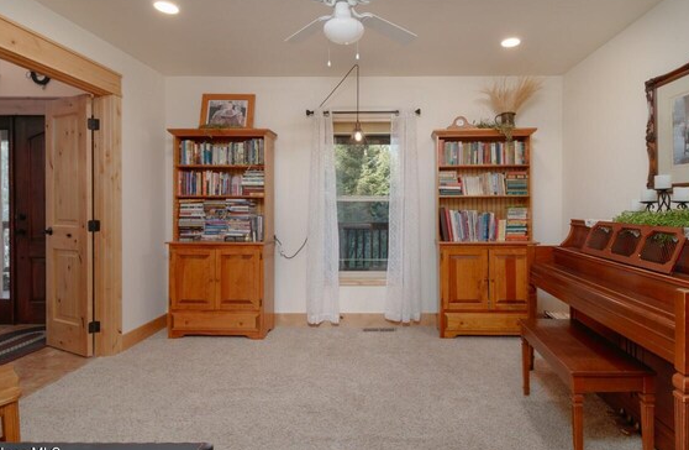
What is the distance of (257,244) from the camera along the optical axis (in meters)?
3.45

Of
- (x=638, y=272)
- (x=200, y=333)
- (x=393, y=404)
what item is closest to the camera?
(x=638, y=272)

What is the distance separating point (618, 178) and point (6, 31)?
14.3ft

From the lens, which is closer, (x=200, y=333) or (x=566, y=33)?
(x=566, y=33)

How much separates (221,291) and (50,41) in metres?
2.28

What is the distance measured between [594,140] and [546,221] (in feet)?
3.05

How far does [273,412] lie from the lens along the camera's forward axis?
221cm

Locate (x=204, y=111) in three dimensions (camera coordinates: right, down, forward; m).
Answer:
(-1.42, -1.14, 3.72)

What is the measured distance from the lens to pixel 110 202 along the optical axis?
3051 mm

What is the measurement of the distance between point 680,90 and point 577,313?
153 cm

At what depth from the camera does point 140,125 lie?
11.3 feet

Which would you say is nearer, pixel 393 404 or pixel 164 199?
pixel 393 404

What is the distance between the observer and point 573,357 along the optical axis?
181 centimetres

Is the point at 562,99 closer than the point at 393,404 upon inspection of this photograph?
No

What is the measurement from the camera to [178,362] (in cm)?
291

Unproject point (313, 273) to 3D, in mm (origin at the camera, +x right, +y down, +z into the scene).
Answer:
(-327, 497, 3840)

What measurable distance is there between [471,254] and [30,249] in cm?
448

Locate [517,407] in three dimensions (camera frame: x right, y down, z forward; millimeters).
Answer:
(1022, 1077, 2287)

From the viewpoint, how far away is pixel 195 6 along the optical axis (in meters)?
2.47

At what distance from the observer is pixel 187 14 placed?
2568mm

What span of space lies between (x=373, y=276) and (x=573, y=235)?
2.06 meters

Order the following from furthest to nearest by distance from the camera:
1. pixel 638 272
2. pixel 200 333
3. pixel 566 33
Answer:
pixel 200 333 → pixel 566 33 → pixel 638 272

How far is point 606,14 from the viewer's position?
267 centimetres
